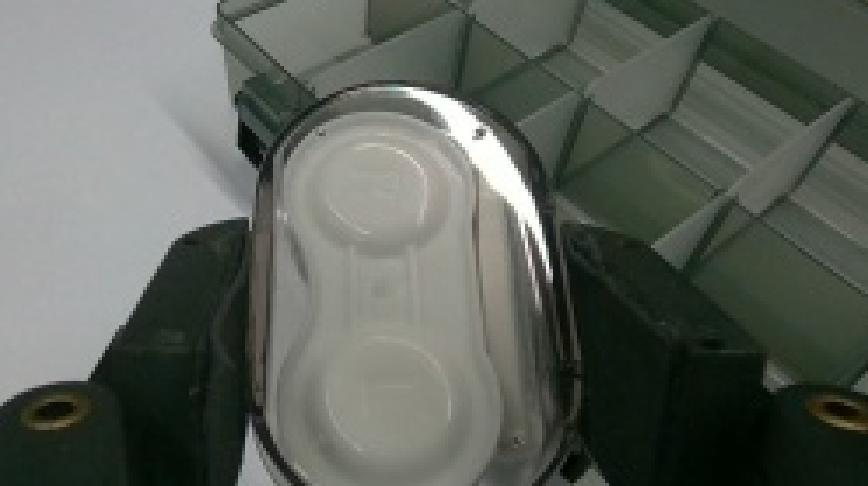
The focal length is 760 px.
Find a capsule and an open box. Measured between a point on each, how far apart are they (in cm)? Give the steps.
Capsule: at (407, 319), depth ≈ 7.9 cm
Open box: at (670, 117), depth ≈ 26.9 cm
Offset in the image plane ≈ 12.2 cm
Depth offset = 26.9 − 7.9 = 19.0 cm
Total distance = √(offset in the image plane² + depth offset²) = √(12.2² + 19.0²) = 22.6 cm
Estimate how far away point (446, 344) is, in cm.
7.8
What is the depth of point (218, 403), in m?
0.077
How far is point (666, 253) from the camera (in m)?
0.187
